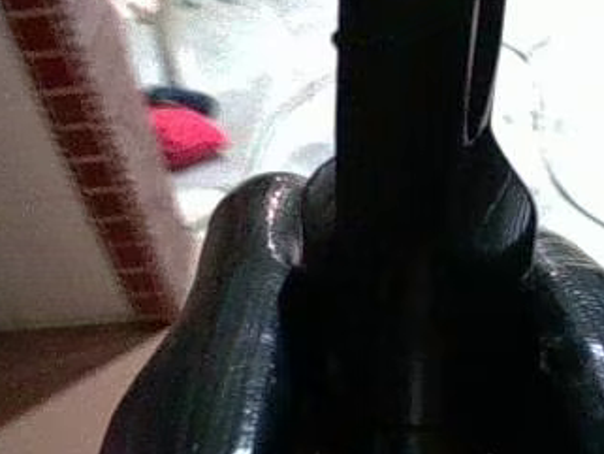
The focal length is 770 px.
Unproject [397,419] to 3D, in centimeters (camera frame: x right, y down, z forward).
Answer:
(0.9, 1.9, 7.5)

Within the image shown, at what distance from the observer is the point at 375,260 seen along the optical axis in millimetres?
66

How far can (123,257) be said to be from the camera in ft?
3.64

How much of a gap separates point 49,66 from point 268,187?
2.849ft

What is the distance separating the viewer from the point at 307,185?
7.8 centimetres

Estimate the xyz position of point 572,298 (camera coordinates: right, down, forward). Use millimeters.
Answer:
(25, 7, 70)

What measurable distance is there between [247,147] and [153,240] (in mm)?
463

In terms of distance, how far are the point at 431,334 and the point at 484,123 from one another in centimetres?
1.9

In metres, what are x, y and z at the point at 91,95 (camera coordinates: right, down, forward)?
(-0.248, -0.157, 0.914)

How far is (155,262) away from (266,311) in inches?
41.88

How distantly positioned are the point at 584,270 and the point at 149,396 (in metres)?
0.04

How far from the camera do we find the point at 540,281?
0.07 m

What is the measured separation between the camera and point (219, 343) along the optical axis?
64 mm

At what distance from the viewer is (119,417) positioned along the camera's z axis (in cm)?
6.5

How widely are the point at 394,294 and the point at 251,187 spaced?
0.090ft

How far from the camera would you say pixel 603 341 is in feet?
0.21

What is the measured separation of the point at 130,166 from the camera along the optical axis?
1.01m

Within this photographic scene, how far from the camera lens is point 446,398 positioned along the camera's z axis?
7.3cm
